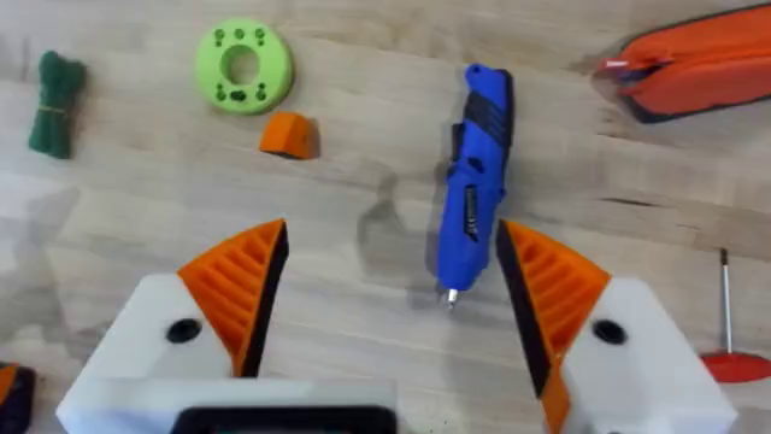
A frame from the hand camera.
What's the distance to the lime-green disc from the camera position?
414 millimetres
From this vantage point, how far off is the orange pouch?
331 millimetres
the blue screwdriver broader than 20 millimetres
True or false?
true
distance from camera to the blue screwdriver?
385 millimetres
Determine the length of the blue screwdriver.
199 millimetres
